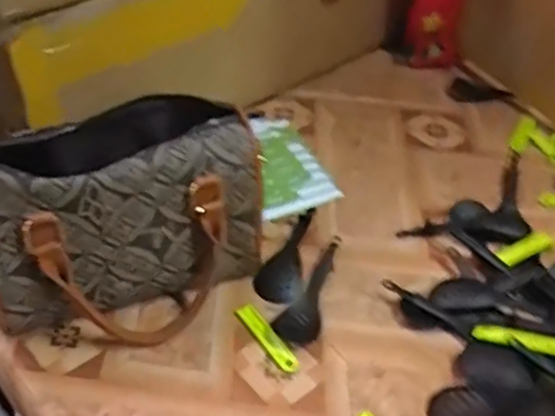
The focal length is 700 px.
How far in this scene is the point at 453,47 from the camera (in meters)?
0.91

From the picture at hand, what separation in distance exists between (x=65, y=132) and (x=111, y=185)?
56mm

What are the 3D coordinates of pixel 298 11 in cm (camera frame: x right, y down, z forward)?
(2.4, -23.1, 82.0)

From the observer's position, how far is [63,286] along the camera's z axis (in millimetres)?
527

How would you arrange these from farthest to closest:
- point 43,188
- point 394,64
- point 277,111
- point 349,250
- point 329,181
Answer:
point 394,64 > point 277,111 > point 329,181 > point 349,250 > point 43,188

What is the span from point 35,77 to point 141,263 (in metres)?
0.22

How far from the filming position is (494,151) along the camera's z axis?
79.2cm

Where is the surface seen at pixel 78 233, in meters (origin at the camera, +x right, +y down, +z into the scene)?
(-0.149, 0.019, 0.519)

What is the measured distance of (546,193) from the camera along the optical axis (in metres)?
0.73

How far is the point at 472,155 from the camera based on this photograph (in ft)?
2.59

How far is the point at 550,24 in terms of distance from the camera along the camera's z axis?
88.9 cm

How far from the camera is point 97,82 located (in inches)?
27.65

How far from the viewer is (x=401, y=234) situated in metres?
0.68

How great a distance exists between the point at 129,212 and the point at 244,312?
0.14 metres

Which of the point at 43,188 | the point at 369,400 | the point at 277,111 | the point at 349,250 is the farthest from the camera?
the point at 277,111

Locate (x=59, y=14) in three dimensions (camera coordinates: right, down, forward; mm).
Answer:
(-191, -169, 605)

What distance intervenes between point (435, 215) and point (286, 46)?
0.925 ft

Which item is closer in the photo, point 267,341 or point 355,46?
point 267,341

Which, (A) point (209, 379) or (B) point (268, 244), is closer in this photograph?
(A) point (209, 379)

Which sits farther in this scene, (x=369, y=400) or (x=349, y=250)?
(x=349, y=250)

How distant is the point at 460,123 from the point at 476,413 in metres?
0.41

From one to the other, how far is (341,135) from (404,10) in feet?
0.77

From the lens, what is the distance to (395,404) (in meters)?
0.54
